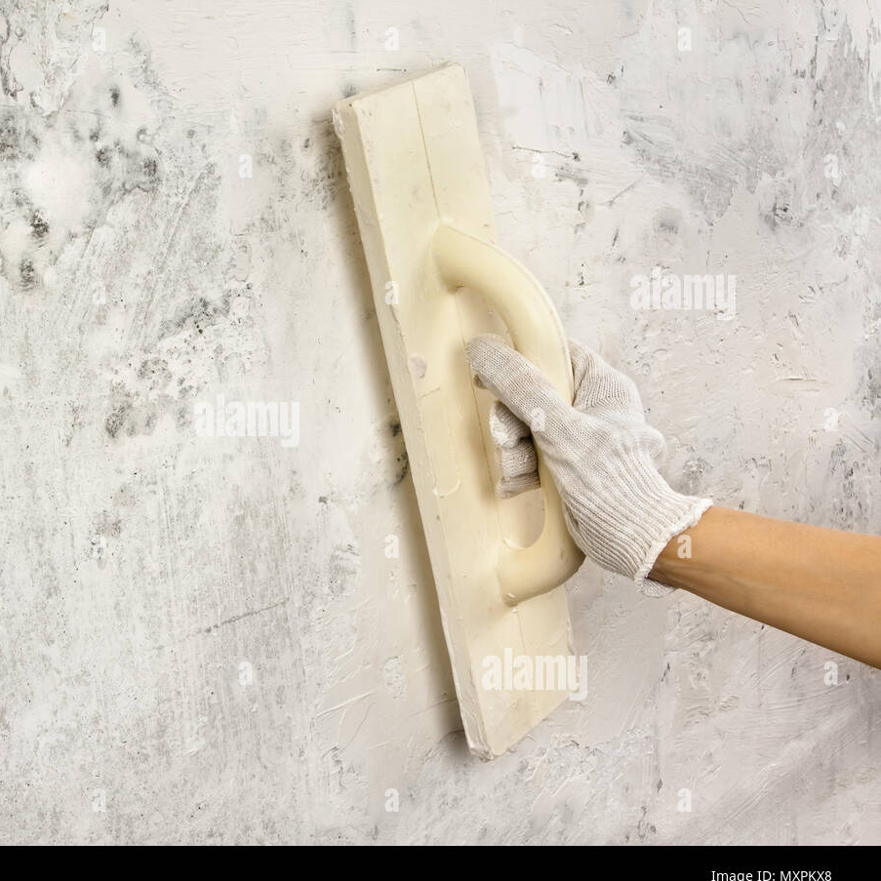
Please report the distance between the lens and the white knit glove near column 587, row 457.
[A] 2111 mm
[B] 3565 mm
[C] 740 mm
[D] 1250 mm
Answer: C
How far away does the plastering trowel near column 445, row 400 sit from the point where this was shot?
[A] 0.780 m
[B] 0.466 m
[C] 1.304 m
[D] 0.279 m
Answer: A
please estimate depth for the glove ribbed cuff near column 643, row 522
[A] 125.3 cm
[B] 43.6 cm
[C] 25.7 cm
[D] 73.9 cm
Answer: D
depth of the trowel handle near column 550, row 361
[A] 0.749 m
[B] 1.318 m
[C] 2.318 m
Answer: A
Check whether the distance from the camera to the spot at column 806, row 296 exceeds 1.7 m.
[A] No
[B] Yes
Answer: A
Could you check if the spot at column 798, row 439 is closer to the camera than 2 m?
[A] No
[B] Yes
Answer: B
